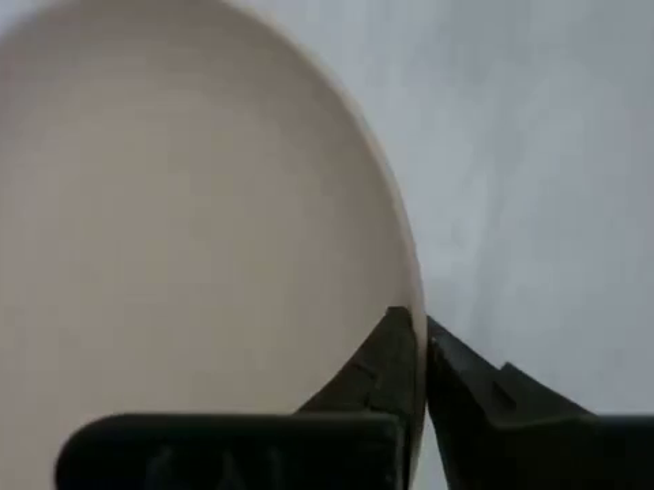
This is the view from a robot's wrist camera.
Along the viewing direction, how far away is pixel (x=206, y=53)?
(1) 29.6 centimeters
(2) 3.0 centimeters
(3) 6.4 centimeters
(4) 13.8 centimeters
4
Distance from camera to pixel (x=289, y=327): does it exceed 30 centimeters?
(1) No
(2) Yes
1
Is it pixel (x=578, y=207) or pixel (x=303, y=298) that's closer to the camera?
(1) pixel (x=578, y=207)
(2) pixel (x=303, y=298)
2
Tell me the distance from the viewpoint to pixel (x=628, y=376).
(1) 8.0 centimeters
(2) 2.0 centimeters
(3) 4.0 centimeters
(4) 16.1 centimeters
4
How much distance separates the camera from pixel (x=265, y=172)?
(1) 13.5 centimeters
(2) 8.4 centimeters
1
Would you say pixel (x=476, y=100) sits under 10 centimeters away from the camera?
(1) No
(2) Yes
1
